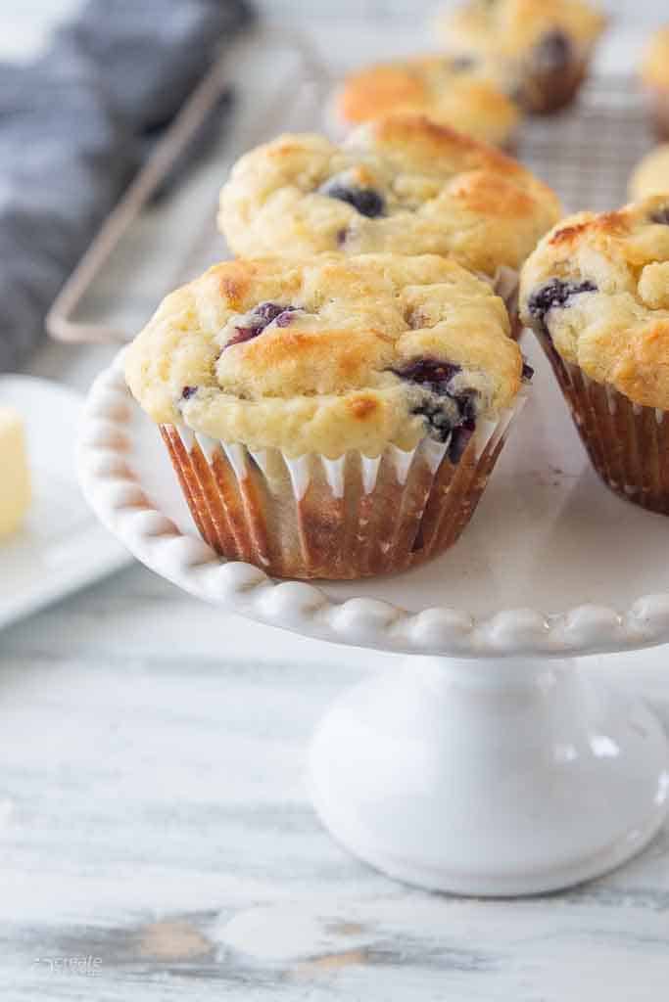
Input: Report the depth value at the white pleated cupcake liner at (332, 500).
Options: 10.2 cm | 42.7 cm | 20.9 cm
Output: 42.7 cm
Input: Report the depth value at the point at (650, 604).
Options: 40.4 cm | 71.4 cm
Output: 40.4 cm
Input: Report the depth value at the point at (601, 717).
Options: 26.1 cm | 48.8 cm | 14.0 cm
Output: 48.8 cm
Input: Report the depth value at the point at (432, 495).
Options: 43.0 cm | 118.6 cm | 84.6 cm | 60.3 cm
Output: 43.0 cm
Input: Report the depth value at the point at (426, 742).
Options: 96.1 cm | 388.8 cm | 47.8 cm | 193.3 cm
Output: 47.8 cm
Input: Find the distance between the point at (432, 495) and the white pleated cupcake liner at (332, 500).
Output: 2.0 cm
